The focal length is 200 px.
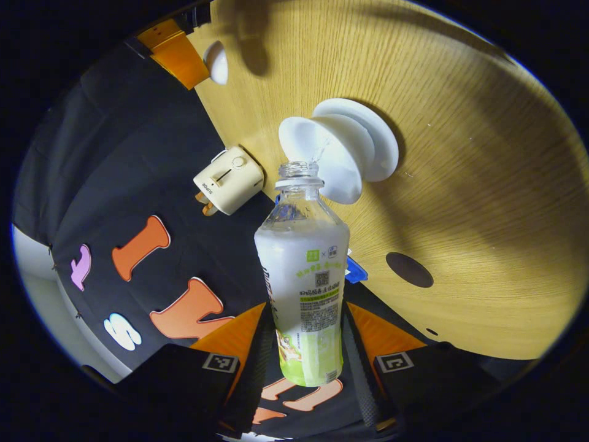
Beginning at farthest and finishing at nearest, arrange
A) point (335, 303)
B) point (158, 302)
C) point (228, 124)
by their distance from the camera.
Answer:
point (158, 302) > point (228, 124) > point (335, 303)

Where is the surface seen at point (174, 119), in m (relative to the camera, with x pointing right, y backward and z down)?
(-0.525, -0.623, -0.498)

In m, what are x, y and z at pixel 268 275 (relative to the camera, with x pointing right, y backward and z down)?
(-0.016, -0.111, 0.036)

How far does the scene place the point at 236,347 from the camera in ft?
0.259

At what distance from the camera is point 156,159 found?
0.601 meters

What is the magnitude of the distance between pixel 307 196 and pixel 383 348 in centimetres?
10.6

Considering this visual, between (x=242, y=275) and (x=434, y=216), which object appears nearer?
(x=434, y=216)

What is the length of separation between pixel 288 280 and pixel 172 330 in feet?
2.455

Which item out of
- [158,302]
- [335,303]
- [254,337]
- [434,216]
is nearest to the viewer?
[254,337]

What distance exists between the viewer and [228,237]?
25.14 inches

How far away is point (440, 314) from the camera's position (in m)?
0.327

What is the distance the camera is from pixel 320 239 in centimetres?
9.9

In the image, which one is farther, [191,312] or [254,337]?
[191,312]

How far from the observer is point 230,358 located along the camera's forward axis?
6.3 cm

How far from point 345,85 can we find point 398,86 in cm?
4.9

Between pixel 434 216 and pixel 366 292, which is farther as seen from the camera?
pixel 366 292

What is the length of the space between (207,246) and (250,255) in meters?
0.153

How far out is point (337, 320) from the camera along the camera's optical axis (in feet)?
0.380

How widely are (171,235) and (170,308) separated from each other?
0.301m

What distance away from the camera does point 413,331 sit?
21.82 inches

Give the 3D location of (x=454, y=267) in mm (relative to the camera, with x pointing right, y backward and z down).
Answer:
(215, -192, 71)

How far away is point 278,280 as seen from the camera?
0.106 metres

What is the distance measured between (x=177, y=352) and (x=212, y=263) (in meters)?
0.599
